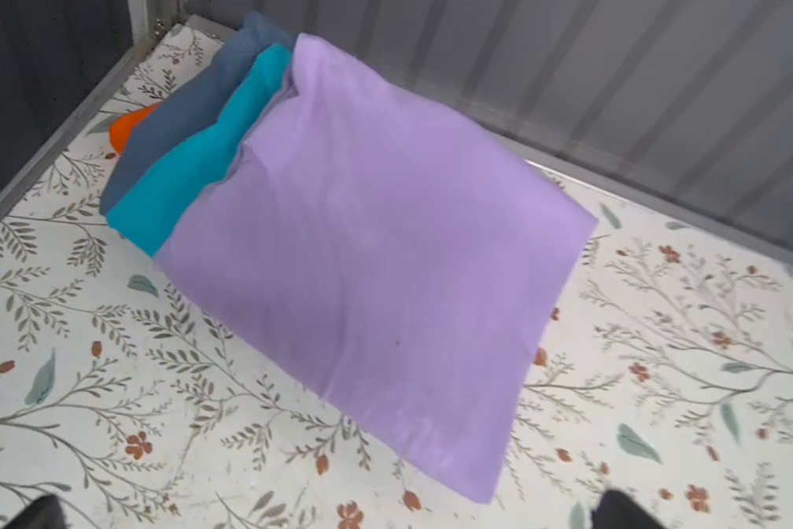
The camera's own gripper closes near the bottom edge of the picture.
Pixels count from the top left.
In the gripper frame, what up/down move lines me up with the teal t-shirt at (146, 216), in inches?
1.8 inches down.

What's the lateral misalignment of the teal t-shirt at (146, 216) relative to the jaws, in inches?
3.9 inches to the left.

